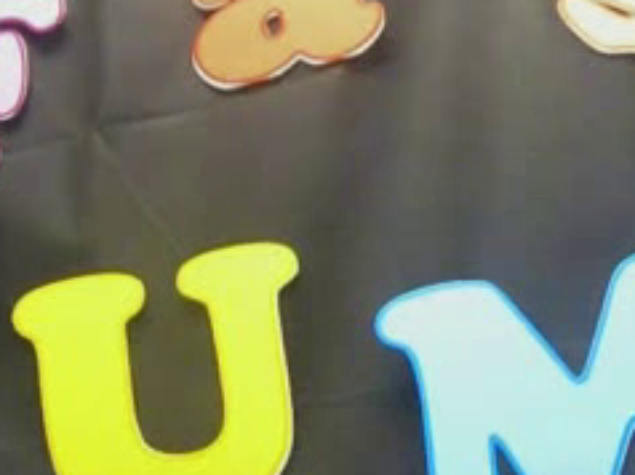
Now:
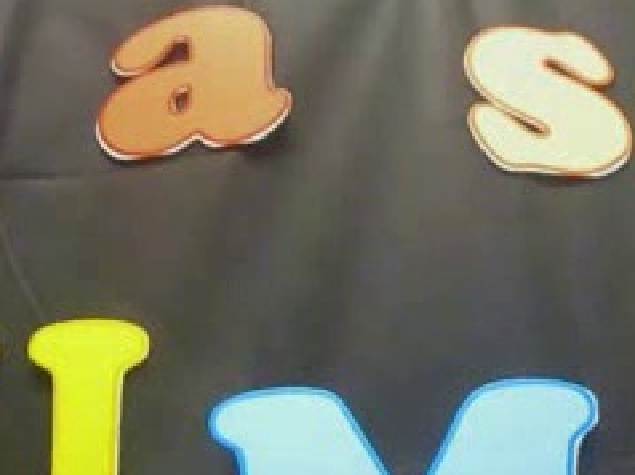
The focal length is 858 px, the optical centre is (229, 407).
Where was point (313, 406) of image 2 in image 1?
[472, 298]
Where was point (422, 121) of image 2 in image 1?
[515, 16]
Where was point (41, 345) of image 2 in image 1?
[188, 279]
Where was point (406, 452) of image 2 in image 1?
[567, 329]
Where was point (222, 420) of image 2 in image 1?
[387, 323]
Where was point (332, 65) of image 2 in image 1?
out of view
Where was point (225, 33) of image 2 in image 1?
out of view
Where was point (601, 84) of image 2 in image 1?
out of view
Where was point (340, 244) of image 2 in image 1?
[465, 142]
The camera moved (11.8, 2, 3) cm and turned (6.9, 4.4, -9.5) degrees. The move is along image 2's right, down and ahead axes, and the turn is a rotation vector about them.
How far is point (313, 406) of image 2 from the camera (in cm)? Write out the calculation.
Same point in image 1: (472, 298)
Lens distortion: too large to triangulate
Depth ≈ 87.5 cm
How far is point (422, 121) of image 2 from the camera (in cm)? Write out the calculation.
Same point in image 1: (515, 16)
Lens distortion: too large to triangulate
Depth ≈ 96.3 cm
